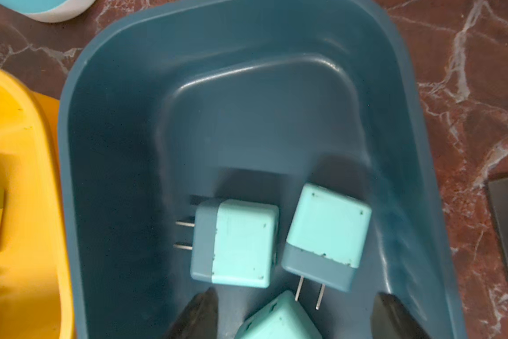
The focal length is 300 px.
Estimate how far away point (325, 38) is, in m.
0.172
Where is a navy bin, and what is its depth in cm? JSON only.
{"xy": [245, 91], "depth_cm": 19.6}
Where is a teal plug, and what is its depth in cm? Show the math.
Location: (233, 248)
Edges: (193, 239), (274, 246)
Apparent size = √((274 - 193)² + (246 - 239)²) = 81 px
Actual size ≈ 4.6 cm
Depth = focal length · actual size / apparent size = 300 · 4.6 / 81 = 17.0 cm
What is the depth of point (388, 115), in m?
0.153
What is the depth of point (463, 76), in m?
0.190
